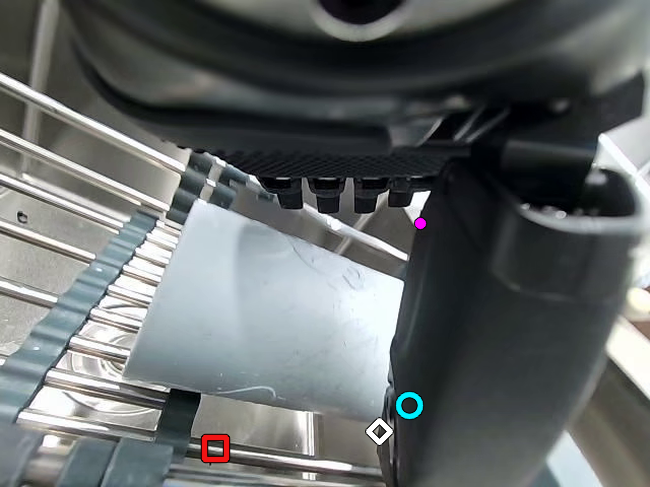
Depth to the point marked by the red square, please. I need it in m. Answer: 0.120 m
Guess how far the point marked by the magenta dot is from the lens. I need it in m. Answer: 0.062 m
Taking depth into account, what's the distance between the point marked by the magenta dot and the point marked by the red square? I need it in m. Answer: 0.120 m
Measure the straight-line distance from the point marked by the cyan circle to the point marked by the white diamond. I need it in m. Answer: 0.020 m
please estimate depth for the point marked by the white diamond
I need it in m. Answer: 0.077 m
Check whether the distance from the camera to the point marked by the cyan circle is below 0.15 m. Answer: yes
